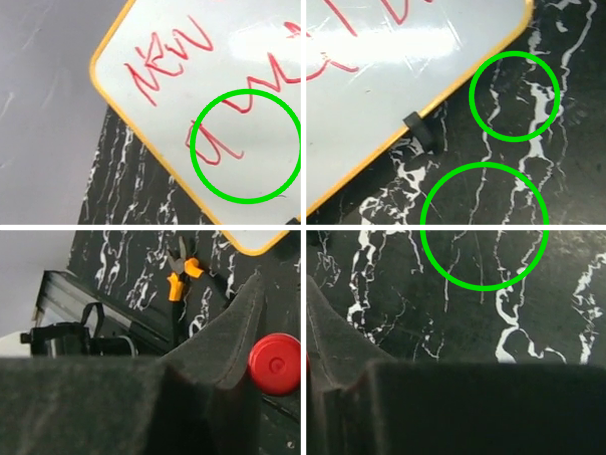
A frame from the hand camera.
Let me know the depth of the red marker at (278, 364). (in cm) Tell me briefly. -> Roughly 9.0 cm from the viewpoint.
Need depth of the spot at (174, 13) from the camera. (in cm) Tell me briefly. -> About 41.5 cm.
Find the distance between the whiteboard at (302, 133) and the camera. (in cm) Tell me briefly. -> I'd say 41.5 cm.
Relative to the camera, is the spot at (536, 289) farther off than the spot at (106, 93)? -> No
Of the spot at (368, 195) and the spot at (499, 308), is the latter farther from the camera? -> No
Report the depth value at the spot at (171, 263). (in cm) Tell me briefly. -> 57.5 cm, roughly.
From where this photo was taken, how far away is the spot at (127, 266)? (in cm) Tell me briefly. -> Around 65.1 cm.
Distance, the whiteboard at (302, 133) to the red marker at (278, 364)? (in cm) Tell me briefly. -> Around 34.6 cm, point to point.
